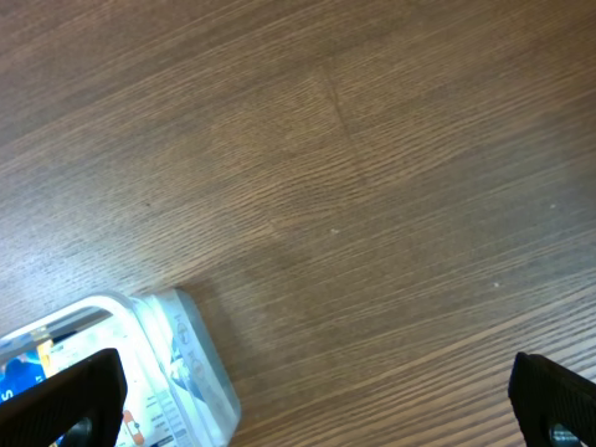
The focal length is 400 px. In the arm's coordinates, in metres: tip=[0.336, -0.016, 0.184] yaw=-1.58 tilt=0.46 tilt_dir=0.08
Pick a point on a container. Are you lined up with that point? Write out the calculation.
Container: at (180, 414)
Spot straight below the gripper: (340, 278)
Offset right in the picture ≈ -0.098 m
Offset up in the picture ≈ -0.081 m
Picture right, in the arm's axes = (cos(yaw), sin(yaw)) = (cos(-1.58), sin(-1.58)) = (-0.009, -1.000)
Picture up, in the arm's axes = (-sin(yaw), cos(yaw)) = (1.000, -0.009)
Move = offset right · picture right + offset up · picture up = -0.098 · (-0.009, -1.000) + (-0.081) · (1.000, -0.009) = (-0.080, 0.099) m
Target = tip + move = (0.336, -0.016) + (-0.080, 0.099) = (0.256, 0.083) m
Distance to move = √((-0.080)² + 0.099²) = 0.127 m
Lined up (within 0.02 m)? 0.127 ≥ 0.02, so no
